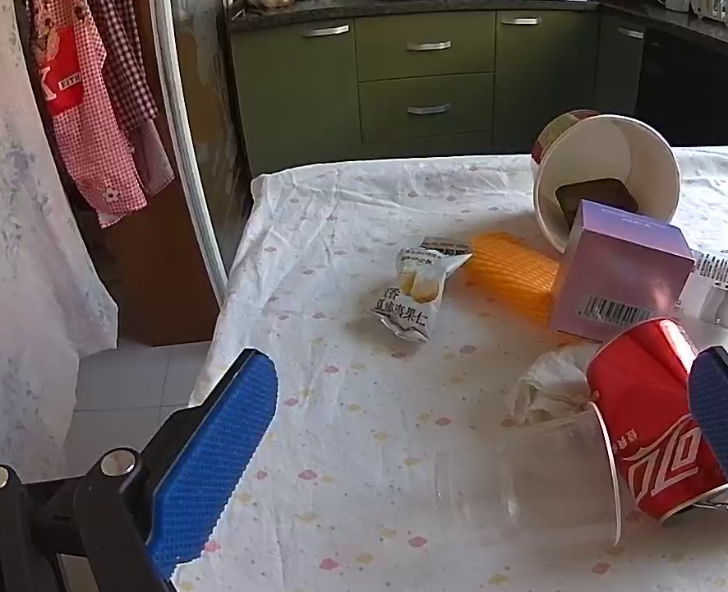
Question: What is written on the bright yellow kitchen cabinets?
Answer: The cabinets are green, with no writing visible.

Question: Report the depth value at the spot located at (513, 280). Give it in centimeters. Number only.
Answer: 37.2

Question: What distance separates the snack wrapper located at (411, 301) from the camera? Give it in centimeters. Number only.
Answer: 36.9

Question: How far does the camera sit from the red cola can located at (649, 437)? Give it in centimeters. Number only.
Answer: 22.7

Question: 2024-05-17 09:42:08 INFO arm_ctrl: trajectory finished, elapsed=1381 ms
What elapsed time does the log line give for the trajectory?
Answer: The log line gives an elapsed time of 1381 ms.

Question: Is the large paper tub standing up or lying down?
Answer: It is lying on its side with its open end showing.

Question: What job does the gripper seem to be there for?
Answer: Clearing rubbish off a table

